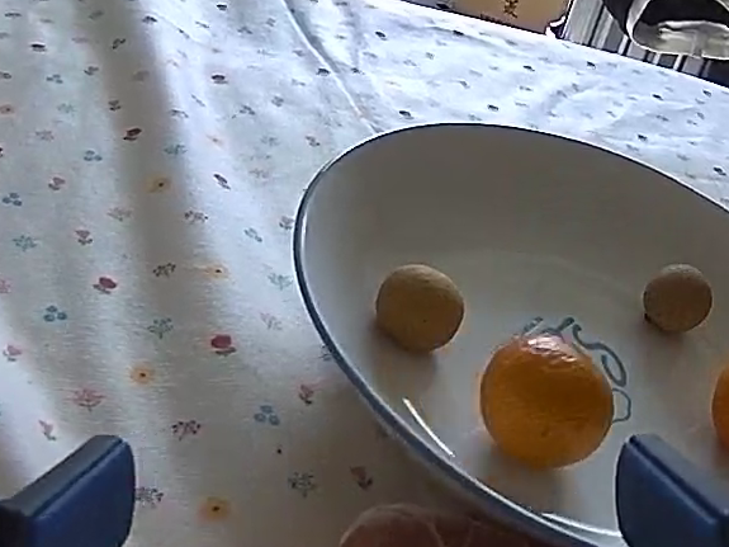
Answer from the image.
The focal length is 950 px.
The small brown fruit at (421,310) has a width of 28 mm.
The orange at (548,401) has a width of 41 mm.
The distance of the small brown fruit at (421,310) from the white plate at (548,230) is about 89 mm.
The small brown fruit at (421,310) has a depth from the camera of 293 mm.
